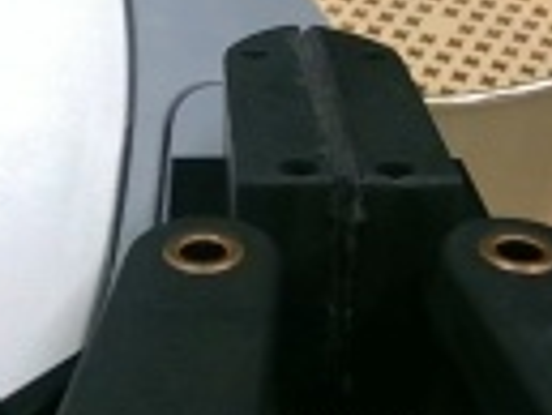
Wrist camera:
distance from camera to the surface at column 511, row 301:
2.9 inches
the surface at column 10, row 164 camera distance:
4.9 inches
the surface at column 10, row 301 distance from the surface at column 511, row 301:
2.5 inches
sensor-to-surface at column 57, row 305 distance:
4.2 inches
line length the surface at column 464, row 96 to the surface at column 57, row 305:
9.4 inches
